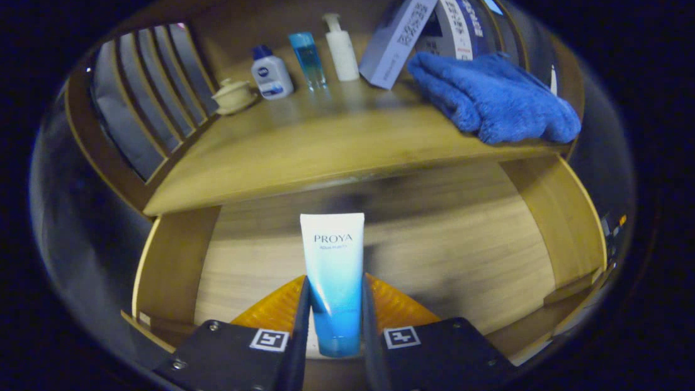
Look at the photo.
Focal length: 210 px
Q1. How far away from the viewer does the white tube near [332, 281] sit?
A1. 12.0 centimetres from the camera.

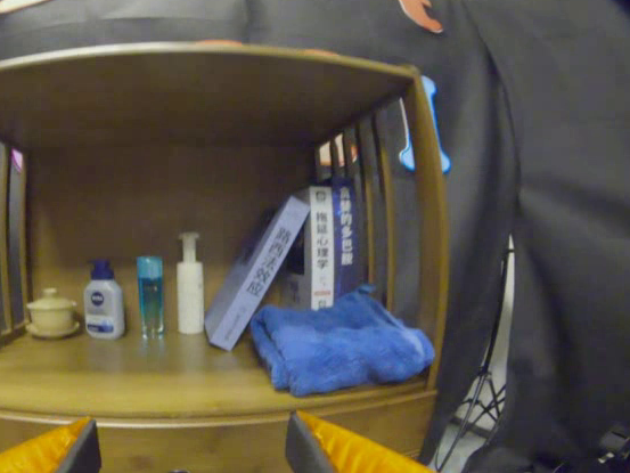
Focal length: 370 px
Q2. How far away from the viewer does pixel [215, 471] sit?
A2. 27.6 centimetres from the camera.

